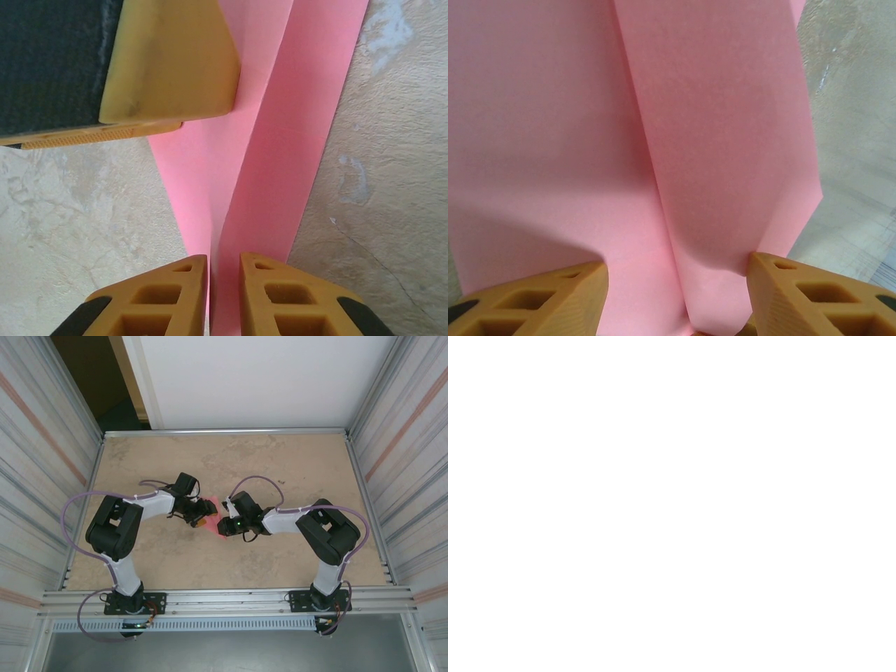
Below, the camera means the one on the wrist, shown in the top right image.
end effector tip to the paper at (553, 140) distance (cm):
5.7
